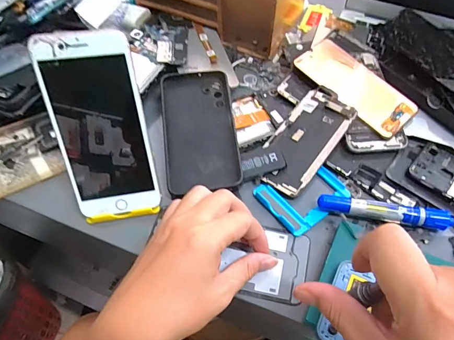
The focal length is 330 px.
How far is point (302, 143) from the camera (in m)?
0.379
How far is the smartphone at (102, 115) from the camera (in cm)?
30.1
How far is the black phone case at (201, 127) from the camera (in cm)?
37.8
